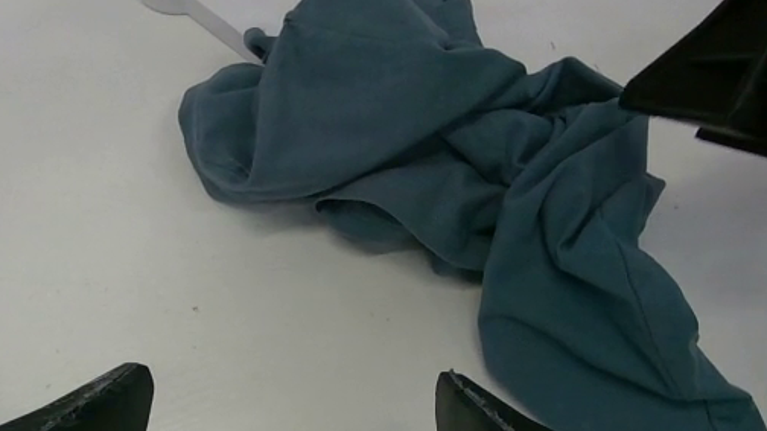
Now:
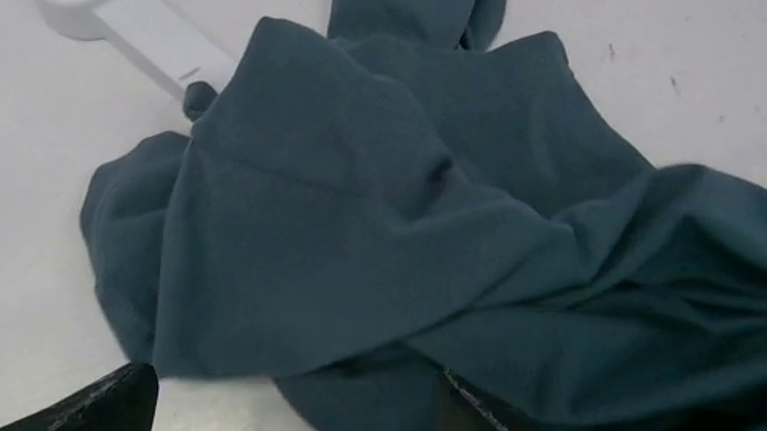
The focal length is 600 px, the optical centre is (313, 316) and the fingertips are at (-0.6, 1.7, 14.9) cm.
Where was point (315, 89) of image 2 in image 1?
out of view
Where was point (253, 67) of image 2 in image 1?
out of view
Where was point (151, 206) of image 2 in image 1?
[243, 86]
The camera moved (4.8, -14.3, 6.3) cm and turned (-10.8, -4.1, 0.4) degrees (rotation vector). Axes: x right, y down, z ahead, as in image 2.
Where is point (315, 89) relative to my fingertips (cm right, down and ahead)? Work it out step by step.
Match in image 1: out of view, so can't triangulate
Depth ≈ 20.8 cm
Right of the camera = (x − centre x) × depth ÷ focal length = (315 − 313) × 20.8 ÷ 600 = 0.1 cm
Down from the camera = (y − centre y) × depth ÷ focal length = (89 − 316) × 20.8 ÷ 600 = -7.9 cm
Offset = (right, down, depth) − fingertips = (0.1, -7.9, 20.8) − (-0.6, 1.7, 14.9) = (0.7, -9.6, 5.9) cm
Would closing now pinch that exact spot? no
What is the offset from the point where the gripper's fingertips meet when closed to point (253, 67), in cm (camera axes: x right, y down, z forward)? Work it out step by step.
Match in image 1: out of view, so can't triangulate
Depth ≈ 21.3 cm
Right of the camera = (x − centre x) × depth ÷ focal length = (253 − 313) × 21.3 ÷ 600 = -2.1 cm
Down from the camera = (y − centre y) × depth ÷ focal length = (67 − 316) × 21.3 ÷ 600 = -8.8 cm
Offset = (right, down, depth) − fingertips = (-2.1, -8.8, 21.3) − (-0.6, 1.7, 14.9) = (-1.5, -10.5, 6.4) cm
Would closing now pinch that exact spot? no
